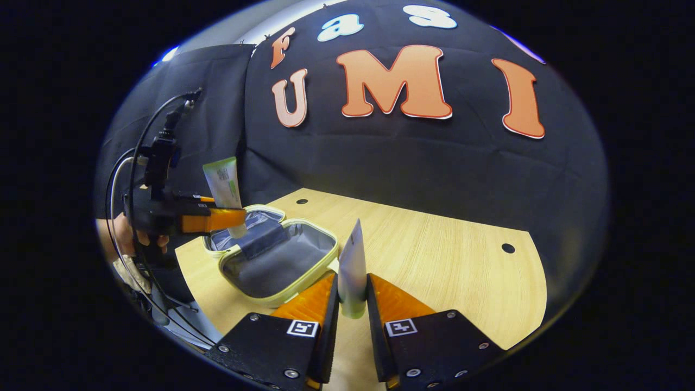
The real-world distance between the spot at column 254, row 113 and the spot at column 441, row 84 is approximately 96.3 cm.
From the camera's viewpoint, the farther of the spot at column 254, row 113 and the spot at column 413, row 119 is the spot at column 254, row 113.
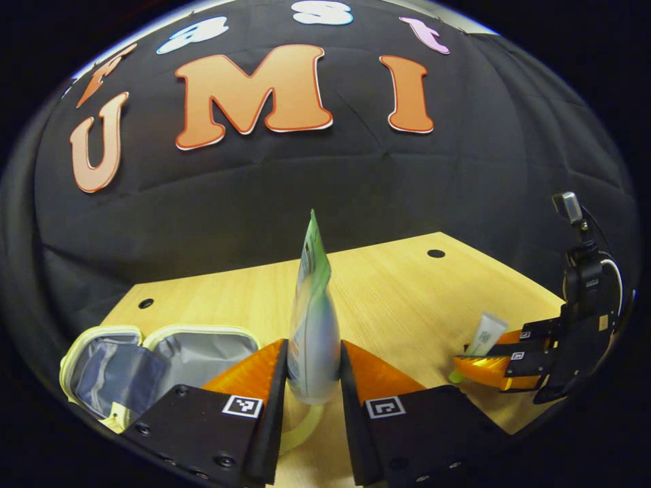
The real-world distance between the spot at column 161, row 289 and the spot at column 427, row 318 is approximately 73.6 cm.
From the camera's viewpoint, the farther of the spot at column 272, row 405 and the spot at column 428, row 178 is the spot at column 428, row 178.
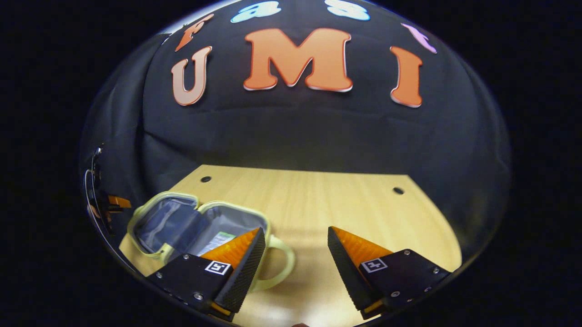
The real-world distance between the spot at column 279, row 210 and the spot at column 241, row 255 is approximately 35.1 cm.
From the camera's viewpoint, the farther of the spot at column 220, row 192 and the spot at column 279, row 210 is the spot at column 220, row 192.
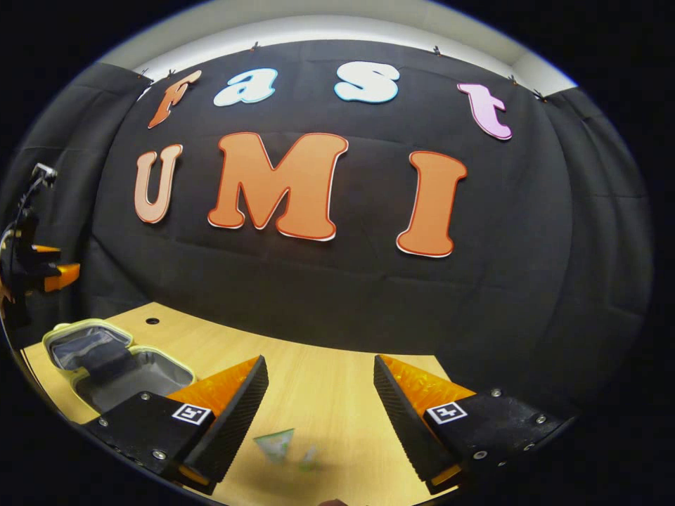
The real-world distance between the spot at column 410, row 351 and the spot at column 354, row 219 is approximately 48.8 cm.
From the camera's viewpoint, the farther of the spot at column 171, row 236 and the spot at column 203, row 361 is the spot at column 171, row 236.
